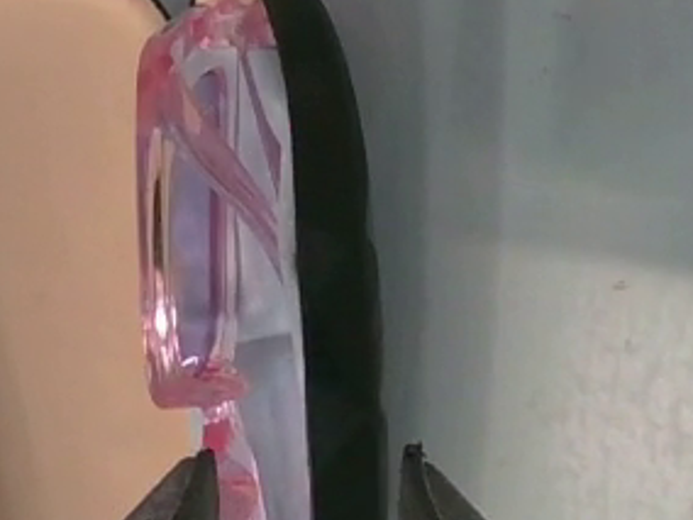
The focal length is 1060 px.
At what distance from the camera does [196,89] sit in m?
0.142

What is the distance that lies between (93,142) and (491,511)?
0.103 m

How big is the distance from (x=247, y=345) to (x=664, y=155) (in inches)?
2.68

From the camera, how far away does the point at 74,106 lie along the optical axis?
7.70 inches

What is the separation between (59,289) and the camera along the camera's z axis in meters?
0.209

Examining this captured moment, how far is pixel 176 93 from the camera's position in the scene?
14.2 cm

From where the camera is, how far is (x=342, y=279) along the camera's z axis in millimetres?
147

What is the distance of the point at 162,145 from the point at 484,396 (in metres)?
0.081

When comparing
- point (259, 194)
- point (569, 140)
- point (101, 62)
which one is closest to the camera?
point (259, 194)

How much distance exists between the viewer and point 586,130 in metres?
0.165

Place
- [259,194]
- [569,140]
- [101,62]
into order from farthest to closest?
[101,62] > [569,140] > [259,194]

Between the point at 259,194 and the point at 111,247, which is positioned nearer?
the point at 259,194

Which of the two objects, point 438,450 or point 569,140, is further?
point 438,450

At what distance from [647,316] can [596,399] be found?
0.061 ft

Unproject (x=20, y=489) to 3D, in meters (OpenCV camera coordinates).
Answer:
(-0.070, 0.049, 0.221)

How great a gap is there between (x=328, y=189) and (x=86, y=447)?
106 mm

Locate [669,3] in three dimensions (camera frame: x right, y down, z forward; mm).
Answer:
(45, -36, 153)

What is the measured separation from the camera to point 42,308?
209 mm

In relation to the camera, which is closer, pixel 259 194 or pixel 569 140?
pixel 259 194

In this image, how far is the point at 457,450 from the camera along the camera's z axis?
20.0 centimetres

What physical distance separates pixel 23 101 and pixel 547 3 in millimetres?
95

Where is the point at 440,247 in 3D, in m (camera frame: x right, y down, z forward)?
(0.016, -0.002, 0.187)

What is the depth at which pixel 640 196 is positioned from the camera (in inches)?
6.44
